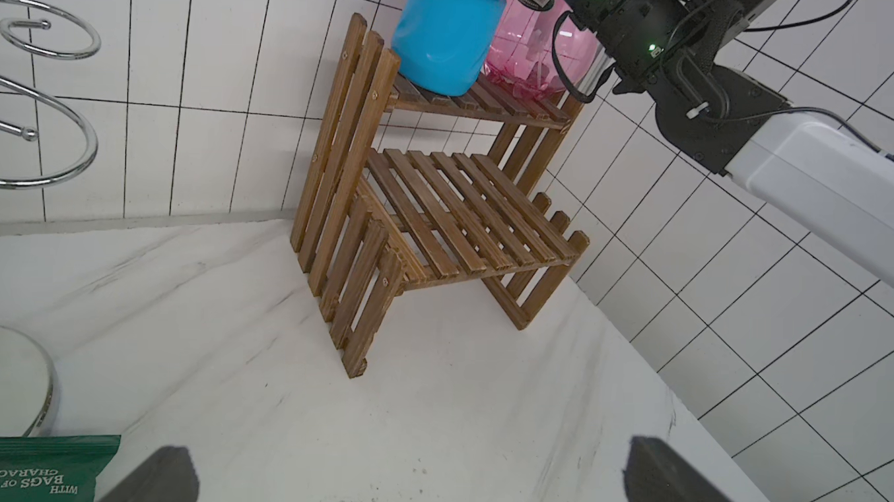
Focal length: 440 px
The distance between the lens and the blue sprayer located at [449, 25] is 400 millimetres.
From the end effector fingertips to the dark wooden shelf rack located at [449, 217] it is 417 millimetres.
In the wrist camera image, the vertical offset of the blue sprayer located at [449, 25] from the gripper's pointing line is 46 millimetres up.
